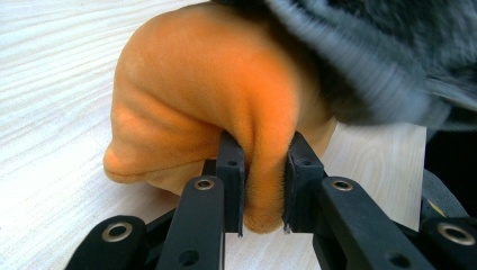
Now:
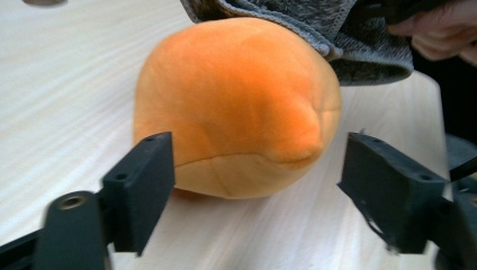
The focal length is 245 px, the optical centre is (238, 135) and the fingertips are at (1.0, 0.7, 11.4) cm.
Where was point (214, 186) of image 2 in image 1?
[179, 184]
